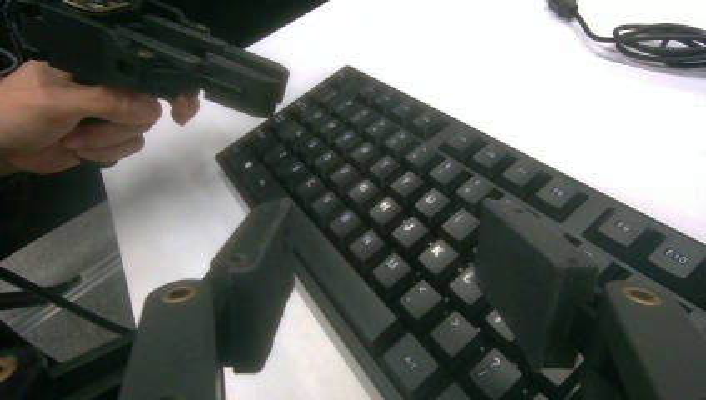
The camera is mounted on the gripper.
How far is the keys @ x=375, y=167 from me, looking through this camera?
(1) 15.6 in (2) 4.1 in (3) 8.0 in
3
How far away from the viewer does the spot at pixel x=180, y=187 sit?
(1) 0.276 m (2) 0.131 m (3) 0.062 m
1
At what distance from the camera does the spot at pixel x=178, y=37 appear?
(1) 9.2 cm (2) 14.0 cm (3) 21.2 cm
3
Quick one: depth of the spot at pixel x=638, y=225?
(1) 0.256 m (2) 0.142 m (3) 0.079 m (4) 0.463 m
2
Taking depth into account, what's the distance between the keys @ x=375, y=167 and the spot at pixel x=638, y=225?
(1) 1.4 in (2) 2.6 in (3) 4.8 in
3
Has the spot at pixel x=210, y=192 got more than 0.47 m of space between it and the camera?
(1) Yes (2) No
2
